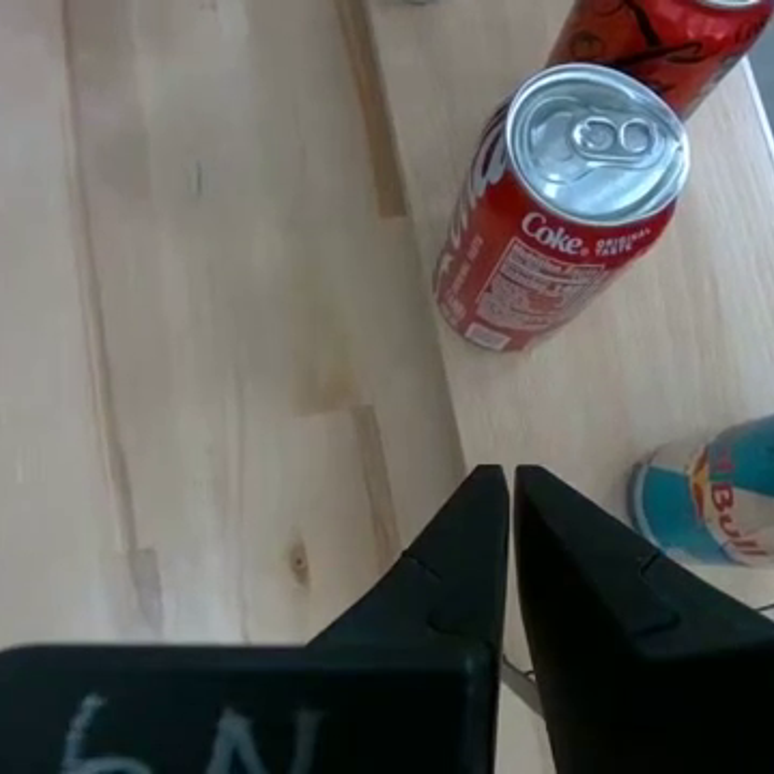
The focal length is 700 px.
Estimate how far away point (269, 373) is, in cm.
33.8
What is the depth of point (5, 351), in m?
0.317
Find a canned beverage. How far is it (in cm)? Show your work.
Pixel: (581, 160)
Endpoints: (469, 176), (645, 249)
Span in pixels = sqrt((645 - 469)^2 + (249 - 176)^2) = 191 px
Physical span: about 5.8 cm
Depth = focal length * physical span / span in pixels = 700 * 5.8 / 191 = 21.3 cm
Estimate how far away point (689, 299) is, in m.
0.339
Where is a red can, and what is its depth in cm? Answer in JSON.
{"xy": [671, 41], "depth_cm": 23.6}
